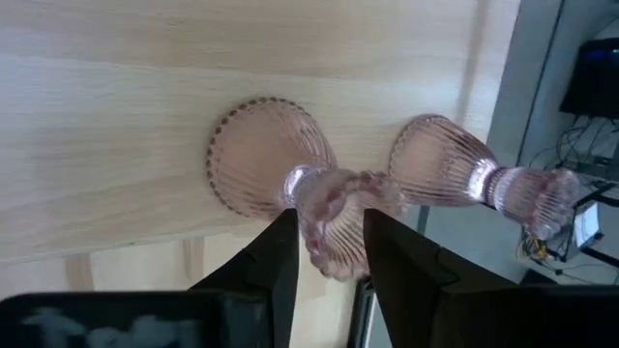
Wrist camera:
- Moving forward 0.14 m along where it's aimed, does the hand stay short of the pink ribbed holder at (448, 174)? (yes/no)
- No
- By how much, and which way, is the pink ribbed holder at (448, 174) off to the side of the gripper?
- Right: 0.081 m
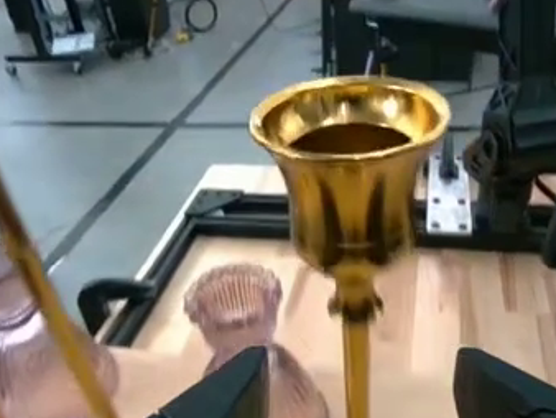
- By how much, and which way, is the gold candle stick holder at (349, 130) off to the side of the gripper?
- Left: 0.003 m
